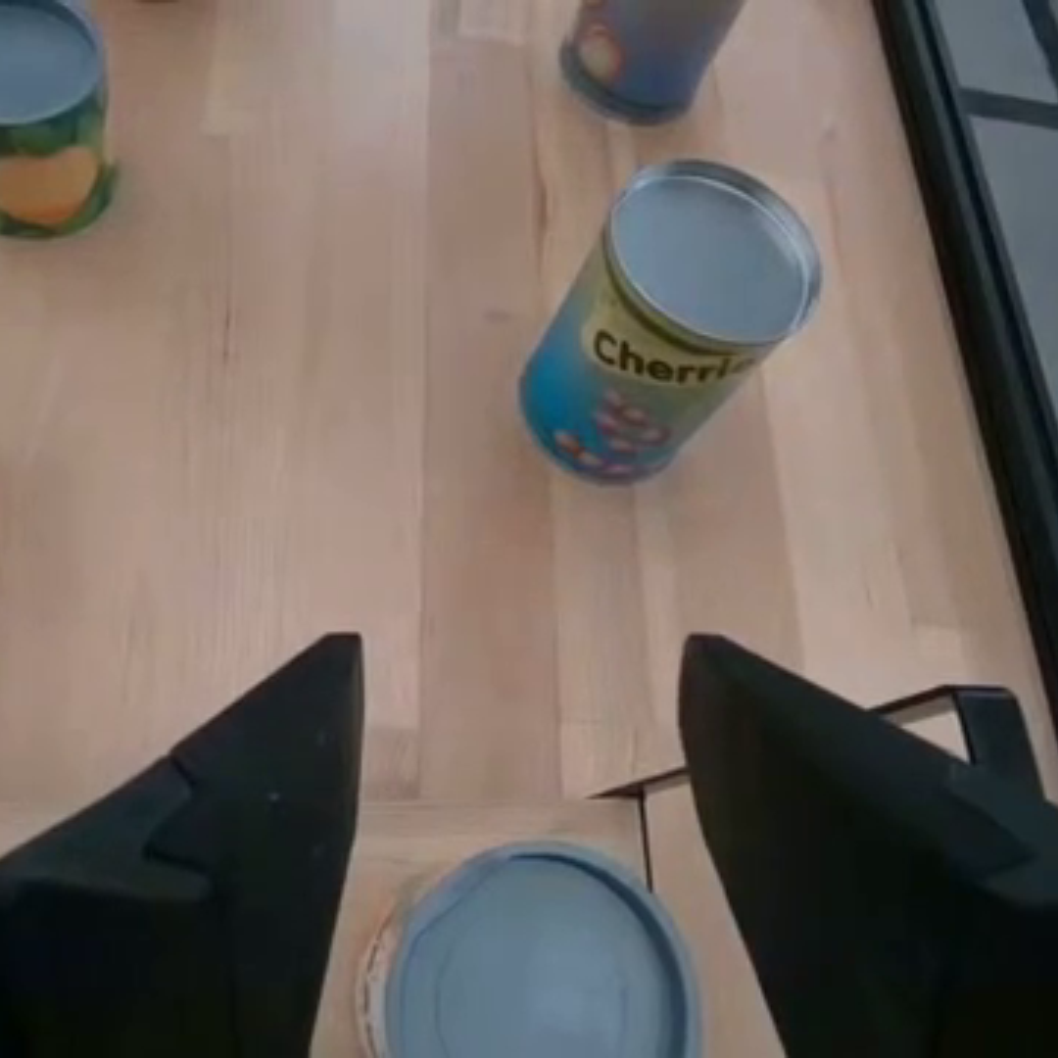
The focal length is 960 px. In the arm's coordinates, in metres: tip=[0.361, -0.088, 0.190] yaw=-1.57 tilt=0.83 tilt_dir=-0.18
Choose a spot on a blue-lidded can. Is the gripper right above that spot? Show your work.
Blue-lidded can: at (527, 956)
Spot straight below the gripper: (340, 878)
Gap right in the image: about 0.029 m
Gap up in the image: about -0.025 m
Image right, in the arm's axes = (cos(yaw), sin(yaw)) = (cos(-1.57), sin(-1.57)) = (0.001, -1.000)
Image up, in the arm's axes = (-sin(yaw), cos(yaw)) = (1.000, 0.001)
Move = gap right * image right + gap up * image up = 0.029 * (0.001, -1.000) + (-0.025) * (1.000, 0.001) = (-0.025, -0.029) m
Target = tip + move = (0.361, -0.088) + (-0.025, -0.029) = (0.336, -0.117) m
Length of the move = sqrt((-0.025)^2 + (-0.029)^2) = 0.038 m
Lined up (within 0.02 m)? 0.038 >= 0.02, so no
